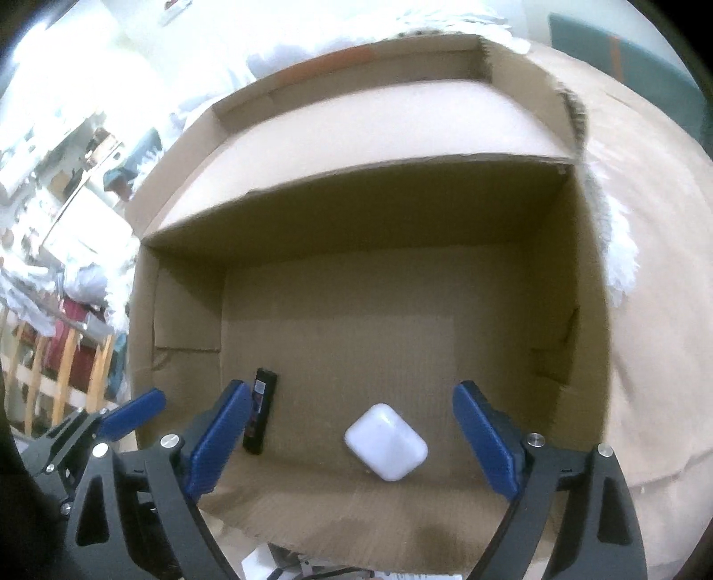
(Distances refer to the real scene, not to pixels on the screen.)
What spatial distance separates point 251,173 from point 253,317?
114 millimetres

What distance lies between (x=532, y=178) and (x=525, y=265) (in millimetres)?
77

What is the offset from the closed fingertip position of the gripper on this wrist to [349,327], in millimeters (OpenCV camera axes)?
(-5, -23, 58)

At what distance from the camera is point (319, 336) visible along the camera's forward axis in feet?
0.630

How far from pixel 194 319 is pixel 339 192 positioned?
14.6 centimetres

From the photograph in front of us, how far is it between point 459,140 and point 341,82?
16.1 centimetres

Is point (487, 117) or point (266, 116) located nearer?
point (487, 117)

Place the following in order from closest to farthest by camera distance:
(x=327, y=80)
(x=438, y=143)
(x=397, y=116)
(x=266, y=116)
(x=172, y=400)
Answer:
1. (x=438, y=143)
2. (x=397, y=116)
3. (x=172, y=400)
4. (x=327, y=80)
5. (x=266, y=116)

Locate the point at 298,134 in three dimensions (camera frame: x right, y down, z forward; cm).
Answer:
(-3.6, -11.2, 14.8)

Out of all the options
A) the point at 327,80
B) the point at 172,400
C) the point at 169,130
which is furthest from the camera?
the point at 169,130

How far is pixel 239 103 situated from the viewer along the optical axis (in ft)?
0.650

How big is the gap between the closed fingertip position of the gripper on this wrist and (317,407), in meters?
0.073

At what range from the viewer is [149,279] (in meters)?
0.144

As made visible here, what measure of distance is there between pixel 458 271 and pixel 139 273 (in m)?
0.208

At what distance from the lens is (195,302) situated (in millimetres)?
185

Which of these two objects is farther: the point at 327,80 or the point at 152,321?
the point at 327,80

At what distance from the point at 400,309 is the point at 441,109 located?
5.09 inches

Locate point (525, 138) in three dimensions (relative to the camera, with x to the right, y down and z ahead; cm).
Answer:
(7.7, -7.7, 8.8)

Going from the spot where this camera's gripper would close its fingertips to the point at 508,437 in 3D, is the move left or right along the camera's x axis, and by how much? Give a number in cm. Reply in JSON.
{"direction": "right", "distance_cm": 4.6}

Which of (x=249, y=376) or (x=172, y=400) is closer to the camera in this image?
(x=172, y=400)

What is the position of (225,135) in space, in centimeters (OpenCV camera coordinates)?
(-12.2, -16.3, 20.0)

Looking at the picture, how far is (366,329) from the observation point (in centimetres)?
18.4

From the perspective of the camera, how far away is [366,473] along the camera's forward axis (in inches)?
6.73

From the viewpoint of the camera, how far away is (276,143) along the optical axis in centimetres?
15.0

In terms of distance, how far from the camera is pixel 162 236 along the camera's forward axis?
0.455 feet

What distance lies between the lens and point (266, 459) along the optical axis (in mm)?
190

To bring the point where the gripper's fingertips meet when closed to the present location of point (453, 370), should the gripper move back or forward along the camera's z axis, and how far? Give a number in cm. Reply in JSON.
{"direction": "forward", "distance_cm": 3.5}
